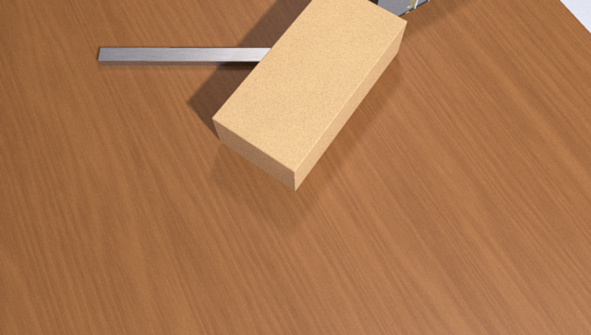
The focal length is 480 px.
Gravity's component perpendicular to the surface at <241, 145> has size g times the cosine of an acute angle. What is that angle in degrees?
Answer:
90
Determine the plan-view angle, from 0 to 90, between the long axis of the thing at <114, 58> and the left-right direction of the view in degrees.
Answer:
1
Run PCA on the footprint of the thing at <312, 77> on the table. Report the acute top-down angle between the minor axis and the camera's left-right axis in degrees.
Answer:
37
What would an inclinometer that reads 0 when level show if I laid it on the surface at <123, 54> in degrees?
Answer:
0
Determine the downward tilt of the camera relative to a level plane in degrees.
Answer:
69
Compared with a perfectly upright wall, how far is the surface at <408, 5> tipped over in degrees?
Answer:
0
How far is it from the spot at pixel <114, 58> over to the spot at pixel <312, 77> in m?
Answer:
0.24
